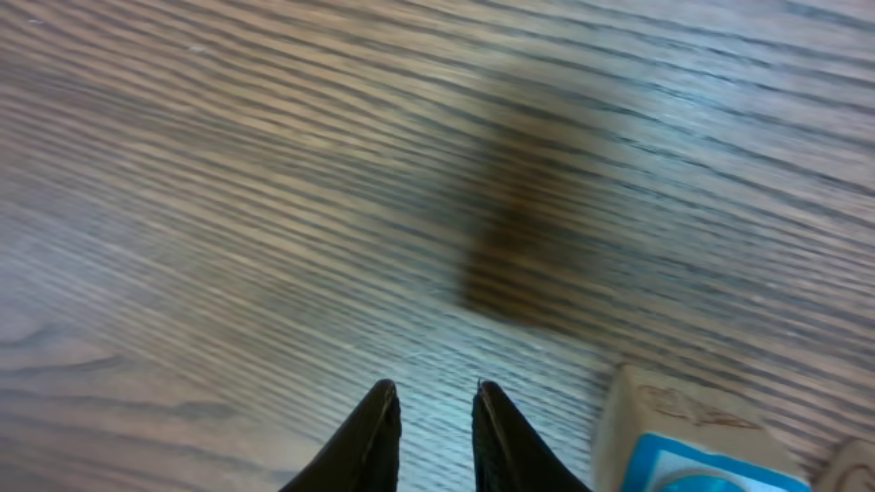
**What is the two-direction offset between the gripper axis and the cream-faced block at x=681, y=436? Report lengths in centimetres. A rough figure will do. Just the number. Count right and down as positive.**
[+5, +0]

